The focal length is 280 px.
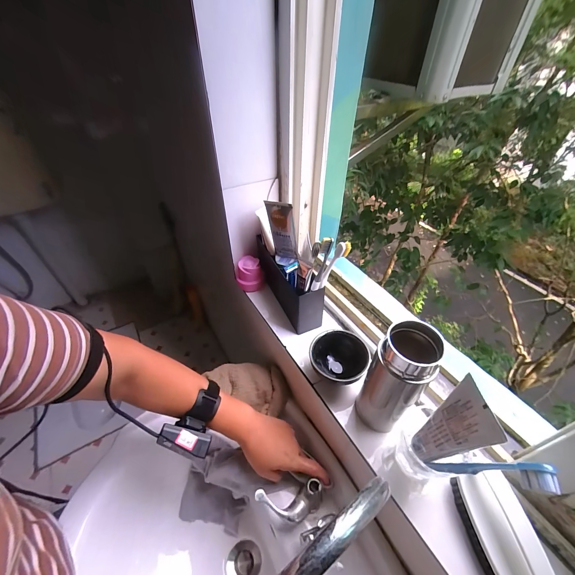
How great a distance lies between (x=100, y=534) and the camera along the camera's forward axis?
45.6 cm

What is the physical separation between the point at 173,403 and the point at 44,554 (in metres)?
0.219

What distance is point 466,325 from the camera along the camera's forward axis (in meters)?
2.250

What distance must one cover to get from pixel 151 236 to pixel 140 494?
3.492 feet

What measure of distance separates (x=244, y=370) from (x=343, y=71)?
0.569m

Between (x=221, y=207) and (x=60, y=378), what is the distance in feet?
3.001

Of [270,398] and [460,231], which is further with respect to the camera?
[460,231]

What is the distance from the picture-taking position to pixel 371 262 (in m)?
2.453

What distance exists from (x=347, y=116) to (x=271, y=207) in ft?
0.842

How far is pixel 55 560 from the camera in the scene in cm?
34.8

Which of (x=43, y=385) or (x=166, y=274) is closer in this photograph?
(x=43, y=385)

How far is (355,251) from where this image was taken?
2.461 metres

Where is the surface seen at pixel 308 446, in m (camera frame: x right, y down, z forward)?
(0.037, 0.279, 0.493)

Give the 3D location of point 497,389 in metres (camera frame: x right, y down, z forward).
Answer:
(0.348, 0.169, 0.465)

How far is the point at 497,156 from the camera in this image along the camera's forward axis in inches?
70.72

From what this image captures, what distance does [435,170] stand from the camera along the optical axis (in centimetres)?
215.9

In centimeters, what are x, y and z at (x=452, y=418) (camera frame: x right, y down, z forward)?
(15.4, 12.2, 26.2)

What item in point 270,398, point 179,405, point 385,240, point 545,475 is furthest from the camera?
point 385,240

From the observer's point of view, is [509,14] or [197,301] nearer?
[509,14]

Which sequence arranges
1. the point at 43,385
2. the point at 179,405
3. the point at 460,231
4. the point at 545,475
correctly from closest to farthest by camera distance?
the point at 545,475 < the point at 43,385 < the point at 179,405 < the point at 460,231

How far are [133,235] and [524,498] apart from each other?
146.1 centimetres

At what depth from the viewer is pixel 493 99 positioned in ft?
4.867

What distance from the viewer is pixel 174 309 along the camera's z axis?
1477 millimetres
